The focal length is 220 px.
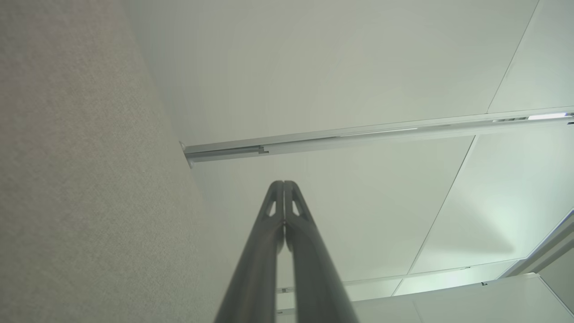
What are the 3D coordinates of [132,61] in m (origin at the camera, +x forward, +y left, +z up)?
(0.264, 0.186, 0.116)

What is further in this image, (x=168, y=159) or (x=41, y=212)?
(x=168, y=159)

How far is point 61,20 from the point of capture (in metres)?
0.166

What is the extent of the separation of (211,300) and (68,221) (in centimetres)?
35.9

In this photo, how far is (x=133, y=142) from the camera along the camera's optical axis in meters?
0.245

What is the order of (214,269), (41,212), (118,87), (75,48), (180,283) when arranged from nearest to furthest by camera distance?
1. (41,212)
2. (75,48)
3. (118,87)
4. (180,283)
5. (214,269)

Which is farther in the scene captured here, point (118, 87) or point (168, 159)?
point (168, 159)

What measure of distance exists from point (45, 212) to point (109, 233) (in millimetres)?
61

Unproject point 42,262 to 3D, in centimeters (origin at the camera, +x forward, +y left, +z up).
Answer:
(13.5, 15.8, -7.0)

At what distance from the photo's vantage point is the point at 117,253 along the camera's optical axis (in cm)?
19.9

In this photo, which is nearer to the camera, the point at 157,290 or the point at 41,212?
the point at 41,212

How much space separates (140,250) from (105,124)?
0.134 m

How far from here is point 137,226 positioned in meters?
0.232

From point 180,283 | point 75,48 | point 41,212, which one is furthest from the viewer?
point 180,283

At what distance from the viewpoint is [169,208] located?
307mm

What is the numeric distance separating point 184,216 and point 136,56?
0.236 m

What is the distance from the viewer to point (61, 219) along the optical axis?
15.1 centimetres

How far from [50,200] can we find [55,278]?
5.3cm

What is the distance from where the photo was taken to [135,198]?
0.770ft

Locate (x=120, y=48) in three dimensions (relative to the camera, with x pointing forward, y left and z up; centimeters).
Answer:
(24.3, 18.5, 12.2)

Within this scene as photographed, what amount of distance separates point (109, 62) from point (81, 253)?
0.601 feet

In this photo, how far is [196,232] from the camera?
390 millimetres

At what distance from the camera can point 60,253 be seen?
14.7 centimetres
